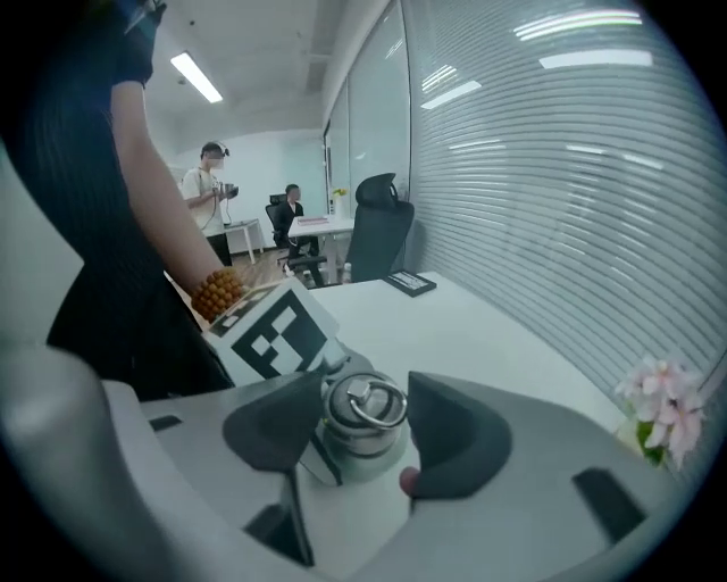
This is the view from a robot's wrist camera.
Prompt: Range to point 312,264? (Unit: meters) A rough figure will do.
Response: 1.06 meters

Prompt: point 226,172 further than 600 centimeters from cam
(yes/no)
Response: No

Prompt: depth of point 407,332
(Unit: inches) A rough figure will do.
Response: 14 inches

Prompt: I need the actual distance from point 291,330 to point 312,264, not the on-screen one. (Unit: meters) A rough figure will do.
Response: 1.01 meters

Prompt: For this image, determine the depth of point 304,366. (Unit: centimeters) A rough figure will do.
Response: 11 centimeters

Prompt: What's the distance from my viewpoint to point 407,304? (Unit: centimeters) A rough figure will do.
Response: 44 centimeters

